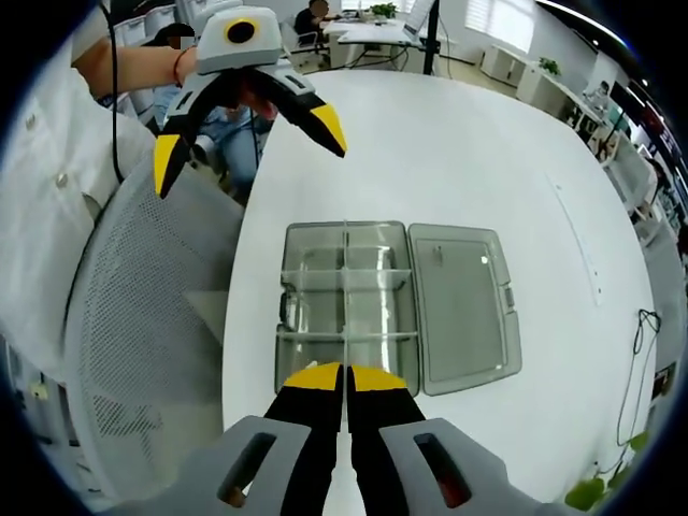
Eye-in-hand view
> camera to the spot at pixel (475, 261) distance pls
Its depth is about 8.5 in.
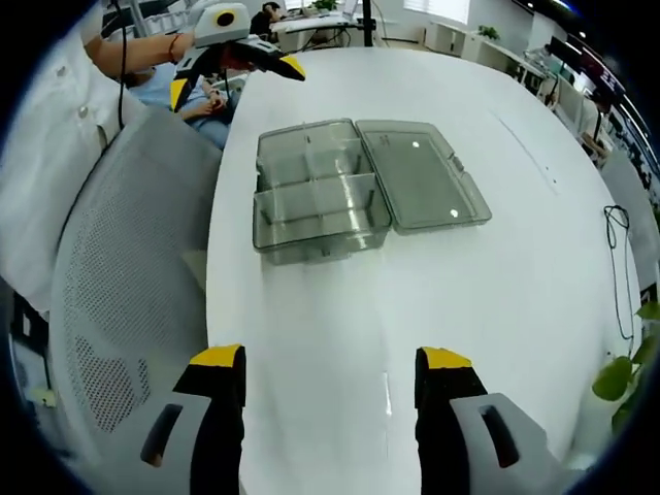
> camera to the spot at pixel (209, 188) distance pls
Its depth is about 11.3 in.
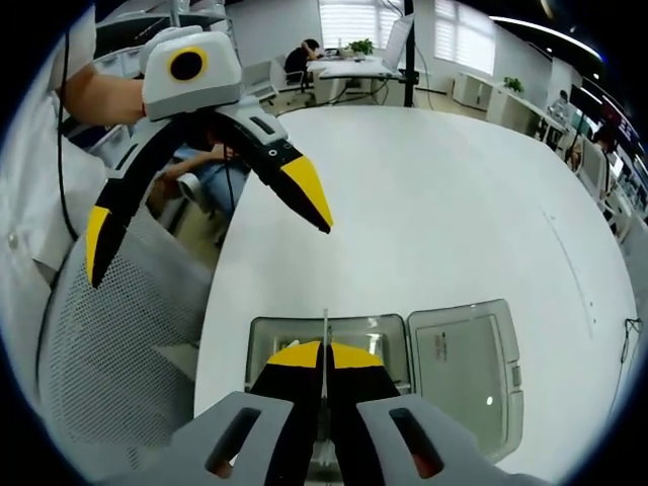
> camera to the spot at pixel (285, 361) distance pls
Its depth is about 3.2 in.
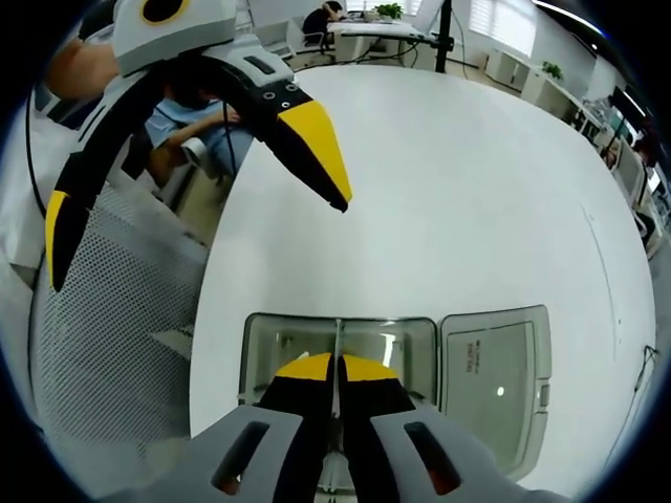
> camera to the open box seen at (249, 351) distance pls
Its depth is about 4.7 in.
